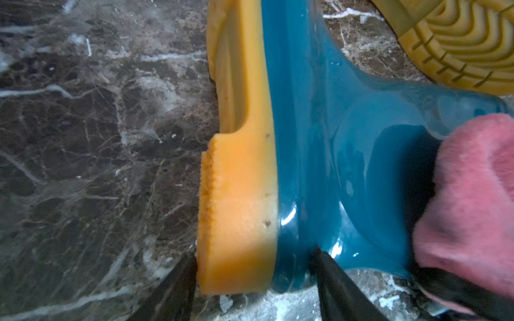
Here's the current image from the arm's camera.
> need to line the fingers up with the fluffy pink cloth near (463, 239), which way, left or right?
right
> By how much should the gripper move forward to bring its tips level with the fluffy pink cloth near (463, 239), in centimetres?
around 0.5 centimetres
